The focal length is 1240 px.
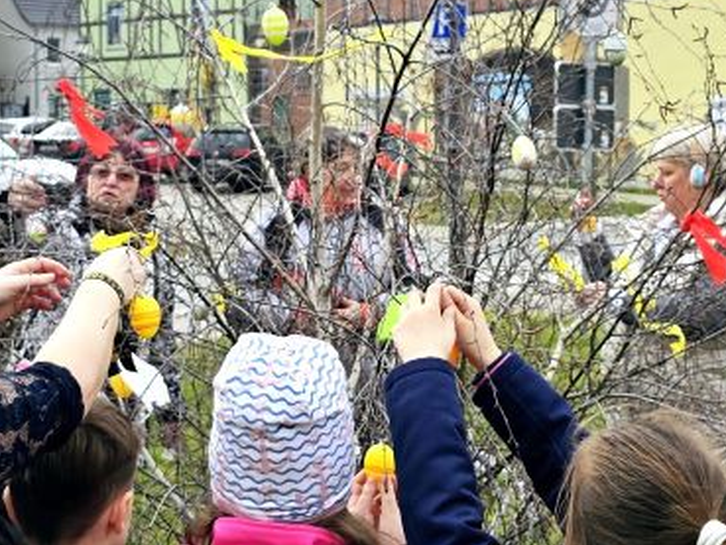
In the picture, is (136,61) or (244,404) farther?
(136,61)

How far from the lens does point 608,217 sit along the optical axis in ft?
8.20

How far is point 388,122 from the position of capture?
225cm

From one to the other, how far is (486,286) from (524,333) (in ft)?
0.66

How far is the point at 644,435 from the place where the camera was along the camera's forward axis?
157cm

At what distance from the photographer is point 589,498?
1.56 meters

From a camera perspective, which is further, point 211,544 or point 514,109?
point 514,109

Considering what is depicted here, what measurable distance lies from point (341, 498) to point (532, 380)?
0.33 metres

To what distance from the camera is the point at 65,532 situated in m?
1.96

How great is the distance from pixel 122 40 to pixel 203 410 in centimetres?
75

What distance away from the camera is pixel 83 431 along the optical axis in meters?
1.93

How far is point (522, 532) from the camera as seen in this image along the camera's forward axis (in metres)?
2.20

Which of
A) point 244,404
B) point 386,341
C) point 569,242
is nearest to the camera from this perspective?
point 244,404

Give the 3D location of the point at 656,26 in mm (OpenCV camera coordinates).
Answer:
(654, -548, 2682)

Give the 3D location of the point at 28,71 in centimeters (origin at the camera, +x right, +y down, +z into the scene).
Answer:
(-68, -42, 262)

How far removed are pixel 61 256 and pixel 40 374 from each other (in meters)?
1.04

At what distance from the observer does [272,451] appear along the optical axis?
166 cm

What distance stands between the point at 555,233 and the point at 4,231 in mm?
1391

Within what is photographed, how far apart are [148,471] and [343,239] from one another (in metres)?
0.61

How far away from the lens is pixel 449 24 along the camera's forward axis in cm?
237

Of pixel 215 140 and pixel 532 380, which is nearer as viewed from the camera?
pixel 532 380

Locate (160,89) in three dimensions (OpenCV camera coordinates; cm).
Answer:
(-39, -36, 246)

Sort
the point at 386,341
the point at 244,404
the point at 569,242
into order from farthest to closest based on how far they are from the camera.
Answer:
the point at 569,242
the point at 386,341
the point at 244,404
